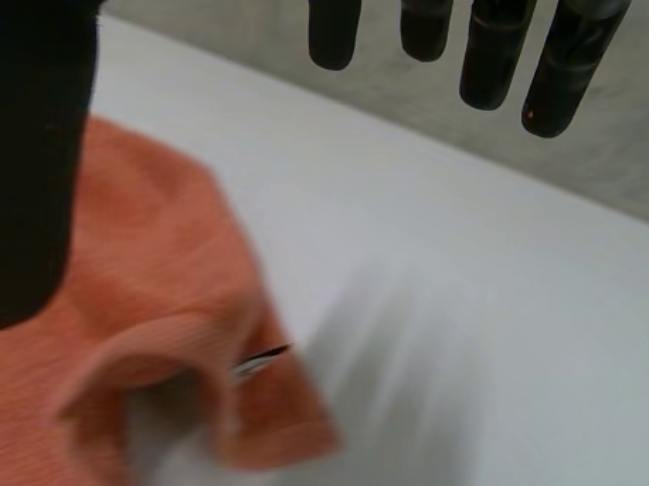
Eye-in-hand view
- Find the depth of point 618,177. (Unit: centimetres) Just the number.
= 60.9
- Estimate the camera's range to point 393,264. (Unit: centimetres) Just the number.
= 39.0
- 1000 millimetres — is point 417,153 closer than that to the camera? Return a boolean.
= True
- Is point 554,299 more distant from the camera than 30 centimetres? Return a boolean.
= True
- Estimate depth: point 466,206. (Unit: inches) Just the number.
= 20.4
